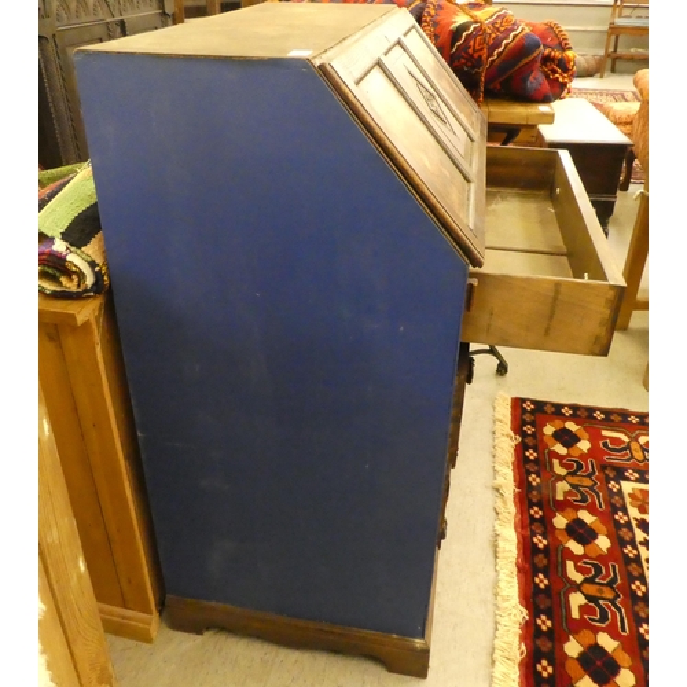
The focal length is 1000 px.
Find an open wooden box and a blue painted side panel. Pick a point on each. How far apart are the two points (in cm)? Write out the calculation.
Open wooden box: pixel (543, 258), depth ≈ 178.7 cm
Blue painted side panel: pixel (278, 337), depth ≈ 156.5 cm
Offset across the image ≈ 47.9 cm
Depth offset = 178.7 - 156.5 = 22.2 cm
Total distance = √(offset across the image² + depth offset²) = √(47.9² + 22.2²) = 52.8 cm
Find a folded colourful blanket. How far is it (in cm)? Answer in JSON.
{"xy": [70, 234], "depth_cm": 155.1}
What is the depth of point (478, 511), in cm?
225.6
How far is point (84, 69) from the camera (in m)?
1.40
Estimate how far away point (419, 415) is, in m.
1.59
